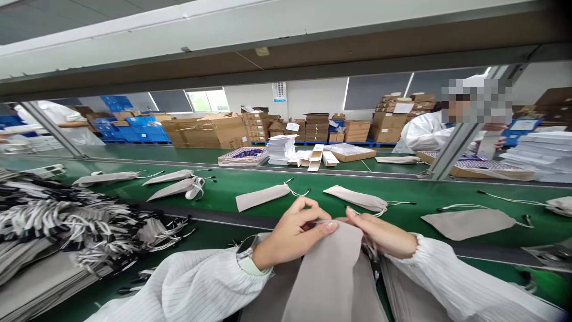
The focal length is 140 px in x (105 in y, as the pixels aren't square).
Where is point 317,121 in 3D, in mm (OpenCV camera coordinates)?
(617, -1210, 3127)

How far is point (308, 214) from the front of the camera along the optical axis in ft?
0.622

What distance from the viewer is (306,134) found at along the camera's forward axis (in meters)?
3.269

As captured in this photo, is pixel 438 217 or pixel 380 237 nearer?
pixel 380 237

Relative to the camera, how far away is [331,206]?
429 mm

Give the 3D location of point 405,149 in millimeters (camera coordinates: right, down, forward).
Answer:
(819, -117, 986)

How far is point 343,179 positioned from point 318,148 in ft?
0.858

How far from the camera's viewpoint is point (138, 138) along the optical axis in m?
5.952

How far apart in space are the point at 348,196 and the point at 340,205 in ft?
0.143

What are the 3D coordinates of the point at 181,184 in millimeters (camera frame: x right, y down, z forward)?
(-373, 101, 479)

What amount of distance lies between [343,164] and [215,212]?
61.7 cm

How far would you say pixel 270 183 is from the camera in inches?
22.52

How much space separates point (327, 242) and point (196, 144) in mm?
1406

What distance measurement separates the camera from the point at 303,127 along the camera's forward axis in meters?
3.244

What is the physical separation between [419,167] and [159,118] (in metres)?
6.898

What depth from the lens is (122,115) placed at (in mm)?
4779

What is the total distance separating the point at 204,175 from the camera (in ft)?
2.187

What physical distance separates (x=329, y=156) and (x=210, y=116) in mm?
1158

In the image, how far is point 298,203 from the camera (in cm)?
22.0
